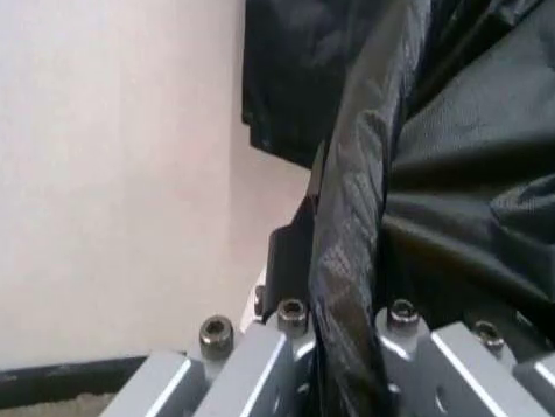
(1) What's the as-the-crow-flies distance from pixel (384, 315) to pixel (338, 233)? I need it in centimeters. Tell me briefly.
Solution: Going straight from pixel (384, 315) to pixel (338, 233) covers 1.9 centimeters.
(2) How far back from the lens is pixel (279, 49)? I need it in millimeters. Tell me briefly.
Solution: Pixel (279, 49) appears at a camera distance of 305 millimeters.
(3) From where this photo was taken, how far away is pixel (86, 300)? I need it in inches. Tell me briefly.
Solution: From the lens, pixel (86, 300) is about 18.9 inches away.
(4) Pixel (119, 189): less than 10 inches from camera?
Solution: no
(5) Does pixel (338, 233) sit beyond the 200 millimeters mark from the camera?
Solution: no
